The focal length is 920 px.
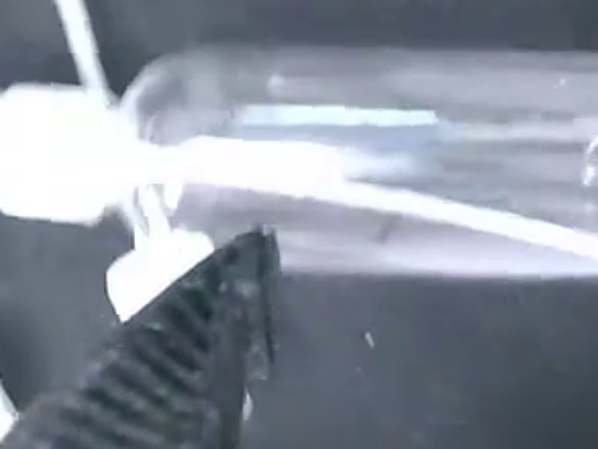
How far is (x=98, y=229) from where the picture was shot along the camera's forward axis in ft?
0.681

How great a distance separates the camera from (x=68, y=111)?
0.603ft

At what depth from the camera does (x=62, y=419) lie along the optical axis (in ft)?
0.321

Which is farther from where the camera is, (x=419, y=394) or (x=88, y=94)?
(x=419, y=394)

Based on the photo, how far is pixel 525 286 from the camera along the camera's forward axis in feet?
0.664

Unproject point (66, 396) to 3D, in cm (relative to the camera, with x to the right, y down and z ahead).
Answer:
(-2.4, 1.8, 10.1)

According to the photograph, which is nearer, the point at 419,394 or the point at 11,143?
the point at 11,143

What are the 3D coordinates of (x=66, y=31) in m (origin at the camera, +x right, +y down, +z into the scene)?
(-0.045, -0.038, 0.181)

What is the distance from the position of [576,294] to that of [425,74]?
0.214 ft

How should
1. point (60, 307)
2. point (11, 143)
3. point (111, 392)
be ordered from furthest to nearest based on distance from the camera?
point (60, 307)
point (11, 143)
point (111, 392)

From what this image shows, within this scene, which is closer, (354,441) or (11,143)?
(11,143)

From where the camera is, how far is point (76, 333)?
0.228m

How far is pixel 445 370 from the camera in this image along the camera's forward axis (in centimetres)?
22.0

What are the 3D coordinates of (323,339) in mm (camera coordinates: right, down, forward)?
(6, 27, 219)

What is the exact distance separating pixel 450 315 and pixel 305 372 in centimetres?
3.9

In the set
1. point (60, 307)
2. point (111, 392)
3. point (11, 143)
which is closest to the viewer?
point (111, 392)

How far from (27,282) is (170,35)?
74 millimetres

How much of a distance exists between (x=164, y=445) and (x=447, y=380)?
135 mm

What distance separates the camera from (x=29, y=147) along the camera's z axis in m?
0.183

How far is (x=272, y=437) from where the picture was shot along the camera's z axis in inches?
9.46

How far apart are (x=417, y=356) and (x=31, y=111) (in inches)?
4.00

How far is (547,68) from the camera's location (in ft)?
0.547
